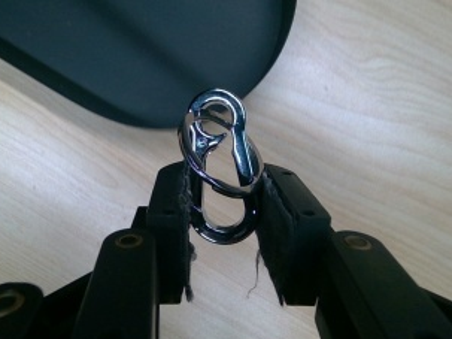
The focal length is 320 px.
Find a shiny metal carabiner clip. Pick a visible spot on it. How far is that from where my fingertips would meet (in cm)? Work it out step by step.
Where the fingertips would meet: at (223, 204), depth ≈ 11.2 cm
Shiny metal carabiner clip: at (199, 142), depth ≈ 9.8 cm
Forward = object depth − fingertip depth = 9.8 − 11.2 = -1.4 cm
Right of the fingertips ≈ -0.8 cm
Down from the fingertips ≈ -2.0 cm
Straight-line distance = √(forward² + right² + down²) = √((-1.4)² + (-0.8)² + (-2.0)²) = 2.6 cm
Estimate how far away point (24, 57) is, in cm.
20.3
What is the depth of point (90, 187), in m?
0.212
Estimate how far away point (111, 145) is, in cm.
21.0
